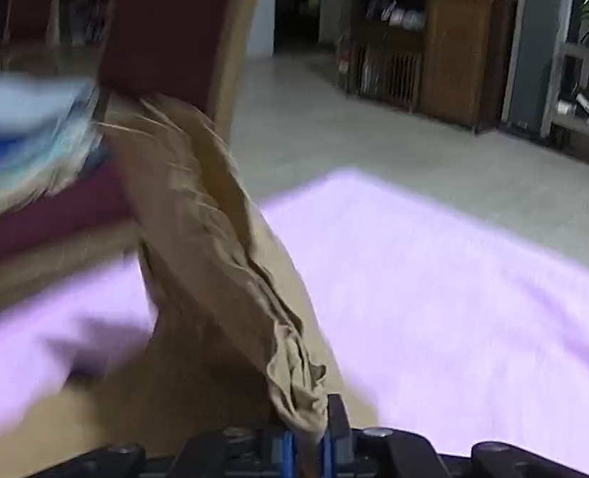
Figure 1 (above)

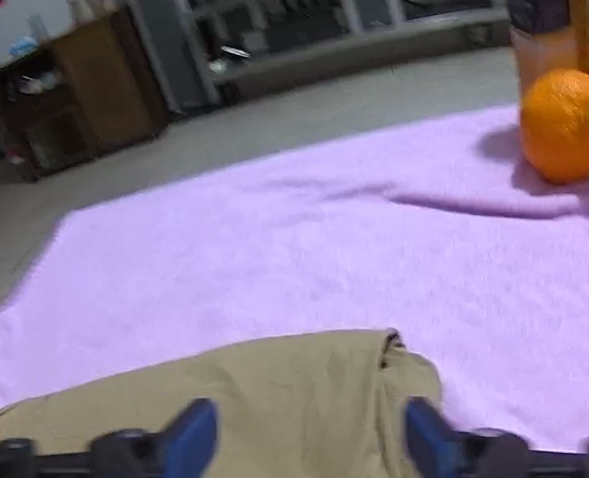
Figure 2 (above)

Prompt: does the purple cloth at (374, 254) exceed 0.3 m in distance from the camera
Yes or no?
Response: Yes

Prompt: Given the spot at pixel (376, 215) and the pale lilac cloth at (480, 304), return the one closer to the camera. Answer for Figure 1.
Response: pale lilac cloth at (480, 304)

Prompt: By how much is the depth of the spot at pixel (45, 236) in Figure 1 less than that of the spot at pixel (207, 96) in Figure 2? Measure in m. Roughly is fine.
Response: 1.9

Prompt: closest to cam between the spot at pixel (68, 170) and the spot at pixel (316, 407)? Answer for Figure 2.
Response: spot at pixel (316, 407)

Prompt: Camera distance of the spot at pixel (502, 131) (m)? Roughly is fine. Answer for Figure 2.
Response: 0.5

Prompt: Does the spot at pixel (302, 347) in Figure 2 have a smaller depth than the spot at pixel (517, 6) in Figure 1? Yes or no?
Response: Yes

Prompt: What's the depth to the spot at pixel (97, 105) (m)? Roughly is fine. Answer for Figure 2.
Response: 2.2

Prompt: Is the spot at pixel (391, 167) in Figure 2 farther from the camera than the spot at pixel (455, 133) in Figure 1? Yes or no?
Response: No

